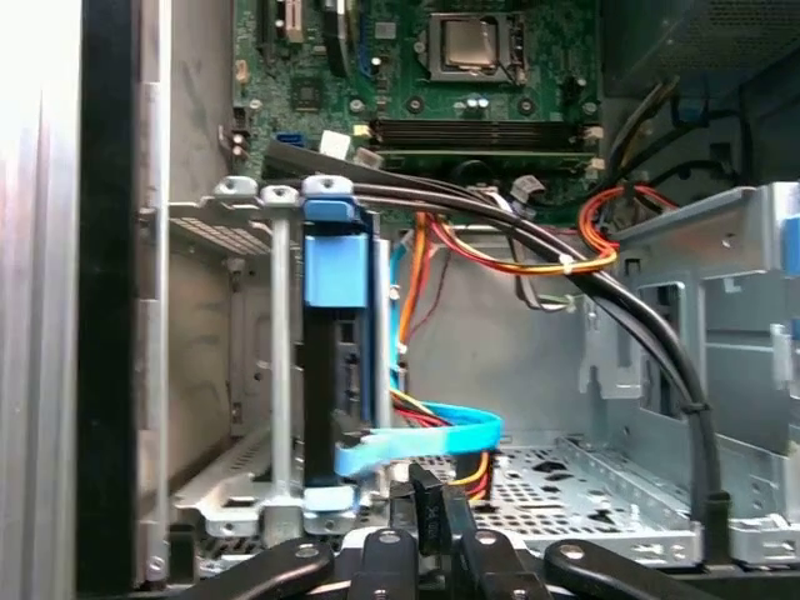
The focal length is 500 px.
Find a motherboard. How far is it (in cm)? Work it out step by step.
Pixel: (465, 93)
Edges: (234, 104), (599, 104)
Size in the image = 599 - 234 = 365 px
True size ≈ 24.4 cm
Distance from the camera = focal length × true size / size in the image = 500 × 24.4 / 365 = 33.4 cm
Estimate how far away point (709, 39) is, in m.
0.275
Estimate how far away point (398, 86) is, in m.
0.327
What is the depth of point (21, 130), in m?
0.336
